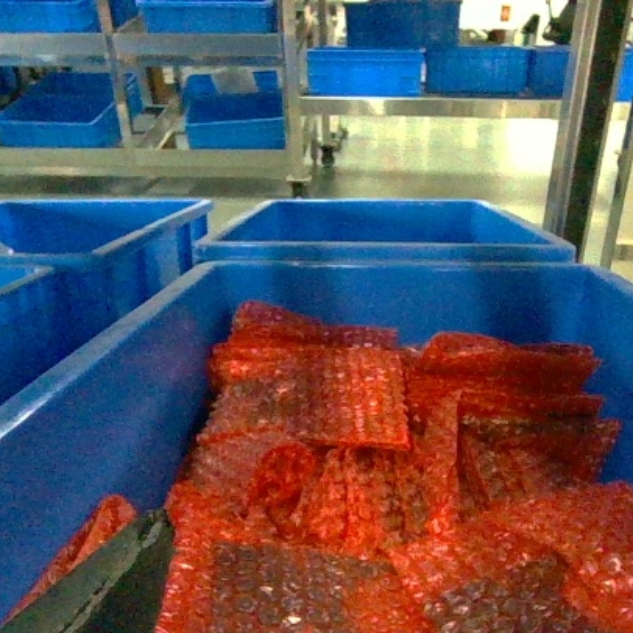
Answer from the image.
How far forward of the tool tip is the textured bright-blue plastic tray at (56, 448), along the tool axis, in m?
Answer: 0.14 m
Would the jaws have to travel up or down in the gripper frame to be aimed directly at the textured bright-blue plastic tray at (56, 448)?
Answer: Down
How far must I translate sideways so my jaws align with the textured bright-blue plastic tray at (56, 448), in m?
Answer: Left 0.15 m
